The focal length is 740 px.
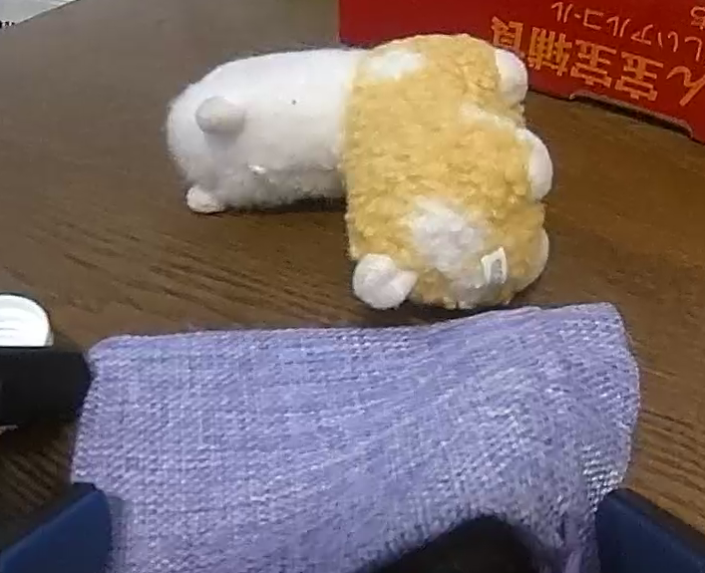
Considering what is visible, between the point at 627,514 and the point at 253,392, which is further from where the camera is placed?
the point at 253,392

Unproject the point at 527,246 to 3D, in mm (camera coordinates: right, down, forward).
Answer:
(46, -11, 191)

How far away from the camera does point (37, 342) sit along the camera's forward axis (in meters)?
0.17

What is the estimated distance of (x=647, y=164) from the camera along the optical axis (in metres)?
0.29

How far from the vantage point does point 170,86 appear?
34.4 centimetres

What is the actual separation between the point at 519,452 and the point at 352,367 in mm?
41

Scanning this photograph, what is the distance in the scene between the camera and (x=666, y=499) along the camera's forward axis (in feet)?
0.52

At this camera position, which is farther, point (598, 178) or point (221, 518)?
point (598, 178)

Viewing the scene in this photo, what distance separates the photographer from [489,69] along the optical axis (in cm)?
21.6

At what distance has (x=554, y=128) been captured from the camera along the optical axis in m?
0.31

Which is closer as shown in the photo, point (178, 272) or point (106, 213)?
point (178, 272)

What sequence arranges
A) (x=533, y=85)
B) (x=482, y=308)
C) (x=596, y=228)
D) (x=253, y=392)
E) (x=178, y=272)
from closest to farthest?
1. (x=253, y=392)
2. (x=482, y=308)
3. (x=178, y=272)
4. (x=596, y=228)
5. (x=533, y=85)

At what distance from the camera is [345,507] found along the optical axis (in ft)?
0.38

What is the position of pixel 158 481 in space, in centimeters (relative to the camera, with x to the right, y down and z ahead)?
(-3.6, 3.6, 13.1)

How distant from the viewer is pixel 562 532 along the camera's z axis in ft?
0.38

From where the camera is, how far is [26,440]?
170mm

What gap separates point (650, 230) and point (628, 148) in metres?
0.06

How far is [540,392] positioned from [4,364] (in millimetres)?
111

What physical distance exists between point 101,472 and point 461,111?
129mm

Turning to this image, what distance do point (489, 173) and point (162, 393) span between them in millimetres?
95

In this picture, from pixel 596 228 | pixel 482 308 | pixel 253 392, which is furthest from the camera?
pixel 596 228

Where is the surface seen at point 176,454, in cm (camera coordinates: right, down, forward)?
(-3.4, 3.2, 13.6)

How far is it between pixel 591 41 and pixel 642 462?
0.21 m
